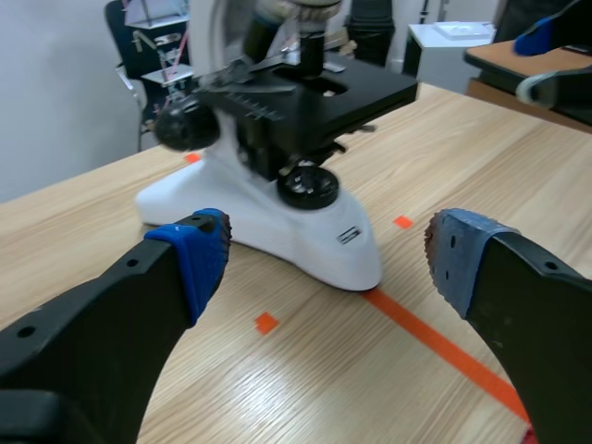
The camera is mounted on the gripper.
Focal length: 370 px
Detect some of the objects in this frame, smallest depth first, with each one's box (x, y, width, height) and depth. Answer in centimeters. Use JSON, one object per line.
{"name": "white microscope", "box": [136, 0, 280, 290], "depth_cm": 25.5}
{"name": "orange tape", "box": [364, 289, 164, 133], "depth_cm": 30.6}
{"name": "brown wooden desk", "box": [0, 86, 592, 358], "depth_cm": 32.2}
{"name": "orange tape", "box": [255, 312, 24, 23], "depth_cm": 34.7}
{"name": "orange tape", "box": [394, 216, 19, 13], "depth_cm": 45.3}
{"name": "brown wooden desk", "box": [465, 42, 127, 90], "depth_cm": 84.8}
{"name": "black office chair", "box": [105, 0, 85, 152], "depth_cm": 119.7}

